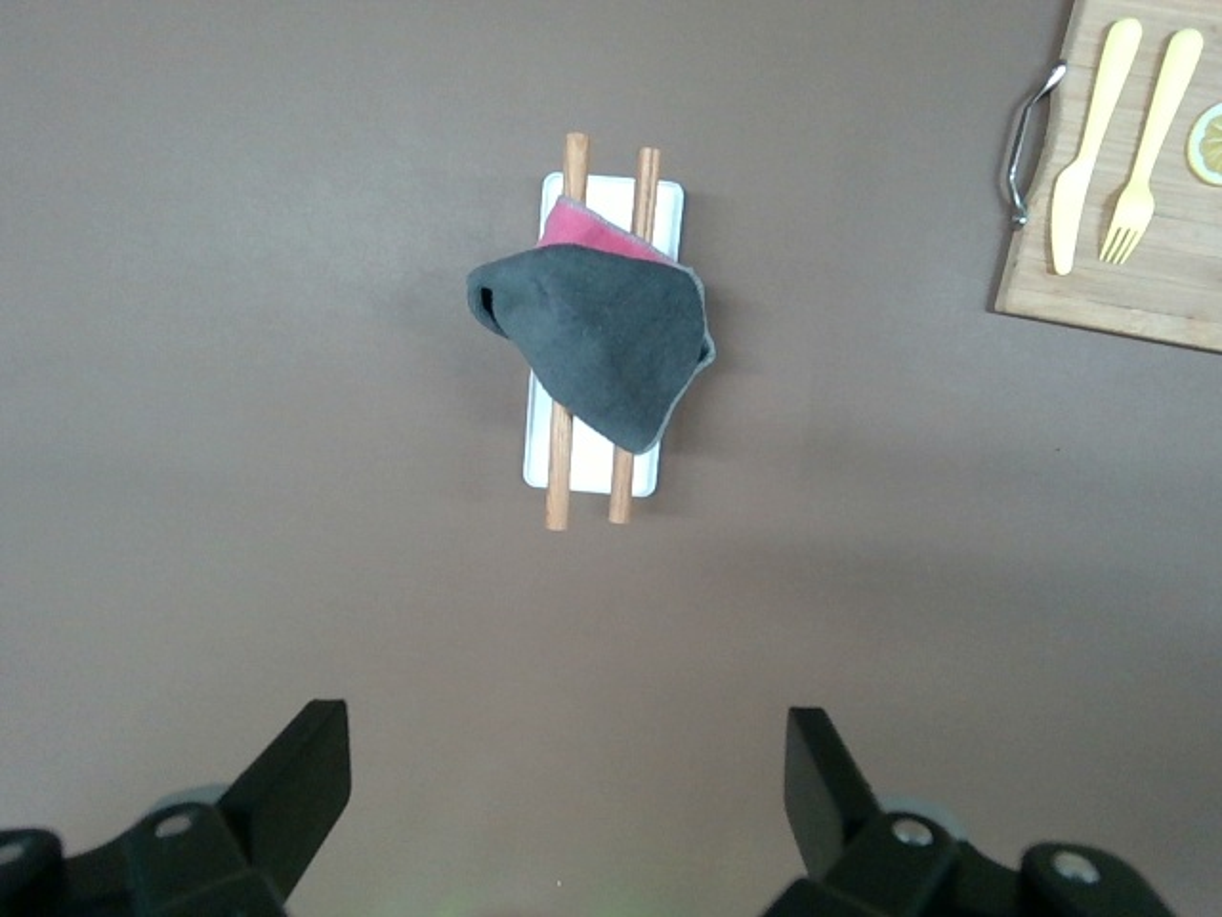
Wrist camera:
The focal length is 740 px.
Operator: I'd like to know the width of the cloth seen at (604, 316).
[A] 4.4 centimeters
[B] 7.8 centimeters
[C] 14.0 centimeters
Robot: [C]
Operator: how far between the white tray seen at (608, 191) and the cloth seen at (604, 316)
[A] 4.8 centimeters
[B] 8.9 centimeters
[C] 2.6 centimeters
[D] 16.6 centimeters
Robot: [D]
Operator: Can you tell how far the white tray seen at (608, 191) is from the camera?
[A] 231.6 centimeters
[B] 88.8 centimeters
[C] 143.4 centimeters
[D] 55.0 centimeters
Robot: [D]
